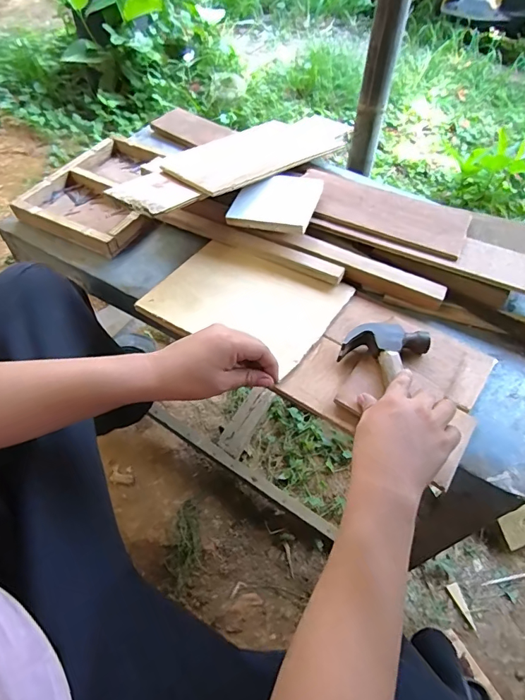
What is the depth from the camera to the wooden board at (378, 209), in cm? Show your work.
Edge pixels: (306, 174), (471, 219)
Physical size across the line of sight ≈ 29.0 cm
Size in pixels = √((471 − 306)² + (219 − 174)²) = 171 px
Focal length ≈ 430 px
Distance = focal length × physical size / size in pixels = 430 × 29.0 / 171 = 72.9 cm
